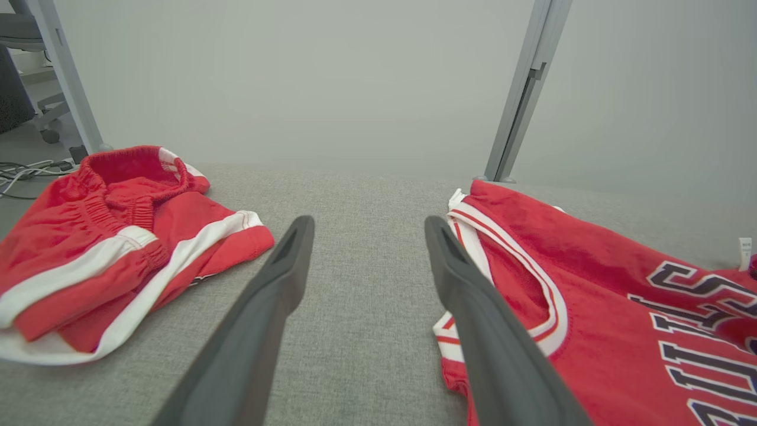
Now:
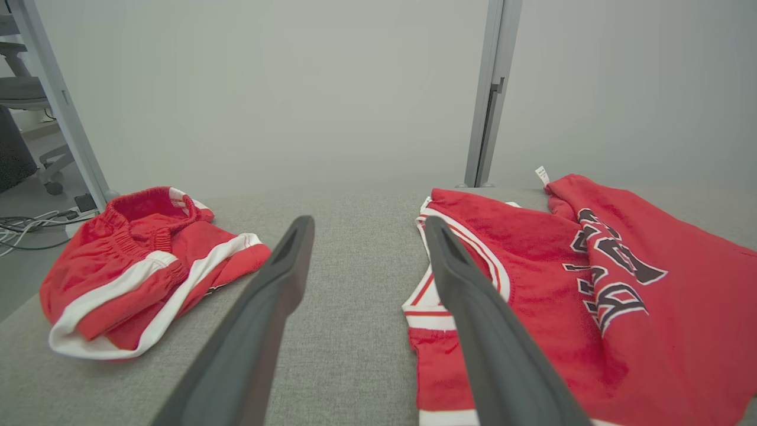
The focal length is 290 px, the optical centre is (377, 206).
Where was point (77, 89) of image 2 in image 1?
[73, 29]
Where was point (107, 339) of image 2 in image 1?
[60, 337]
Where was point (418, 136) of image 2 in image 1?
[442, 119]
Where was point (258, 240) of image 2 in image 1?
[258, 221]
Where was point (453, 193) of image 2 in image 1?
[498, 190]
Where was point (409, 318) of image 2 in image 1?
[442, 345]
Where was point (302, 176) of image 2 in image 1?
[311, 149]
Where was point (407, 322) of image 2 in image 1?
[440, 350]
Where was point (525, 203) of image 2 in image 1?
[568, 209]
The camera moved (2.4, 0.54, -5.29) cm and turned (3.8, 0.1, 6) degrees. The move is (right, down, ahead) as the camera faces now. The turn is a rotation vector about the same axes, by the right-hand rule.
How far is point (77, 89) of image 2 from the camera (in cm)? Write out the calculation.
Match in image 1: (73, 29)
Lens distortion: too large to triangulate
Estimated depth ≈ 64.2 cm
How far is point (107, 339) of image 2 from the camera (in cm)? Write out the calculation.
Match in image 1: (60, 337)
Lens distortion: too large to triangulate
Estimated depth ≈ 19.3 cm
